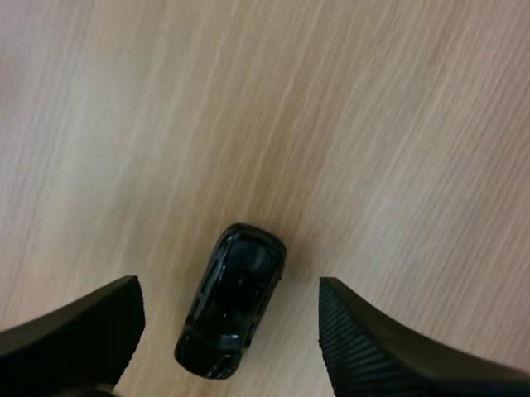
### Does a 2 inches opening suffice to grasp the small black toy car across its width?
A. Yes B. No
A

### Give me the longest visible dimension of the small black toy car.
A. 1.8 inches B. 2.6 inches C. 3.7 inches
B

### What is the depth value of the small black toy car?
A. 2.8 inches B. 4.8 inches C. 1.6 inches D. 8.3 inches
B

